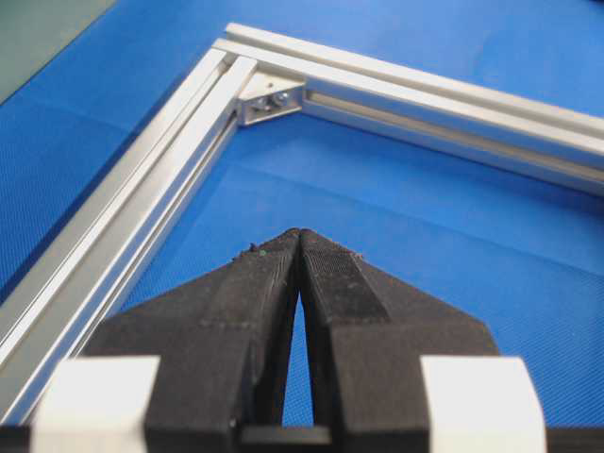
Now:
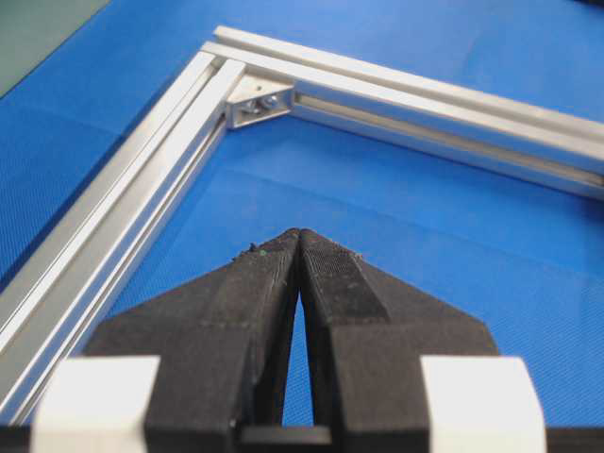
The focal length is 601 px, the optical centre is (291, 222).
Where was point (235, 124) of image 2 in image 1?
[246, 121]
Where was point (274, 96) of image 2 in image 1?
[285, 93]
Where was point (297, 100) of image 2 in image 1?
[309, 98]
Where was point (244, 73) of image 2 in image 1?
[256, 70]
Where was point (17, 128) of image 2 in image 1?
[28, 126]
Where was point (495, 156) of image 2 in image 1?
[510, 155]
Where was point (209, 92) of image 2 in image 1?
[221, 89]
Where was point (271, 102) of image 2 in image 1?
[282, 99]
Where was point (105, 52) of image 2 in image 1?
[116, 49]
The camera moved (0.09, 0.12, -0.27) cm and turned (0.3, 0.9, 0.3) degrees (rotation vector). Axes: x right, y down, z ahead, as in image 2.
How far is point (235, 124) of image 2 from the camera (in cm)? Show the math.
Same point in image 1: (246, 121)
Lens distortion: small
Corrected for the turn = (246, 121) rotated by (-0.3, -0.9, -0.3) degrees = (236, 124)
Shift in x = 236 - 235 = 1 px, too small to triangulate
Estimated depth: about 33.1 cm
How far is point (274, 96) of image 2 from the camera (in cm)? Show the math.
Same point in image 1: (285, 93)
Lens distortion: small
Corrected for the turn = (285, 93) rotated by (-0.3, -0.9, -0.3) degrees = (275, 96)
Shift in x = 275 - 274 = 1 px, too small to triangulate
Estimated depth: about 33.4 cm
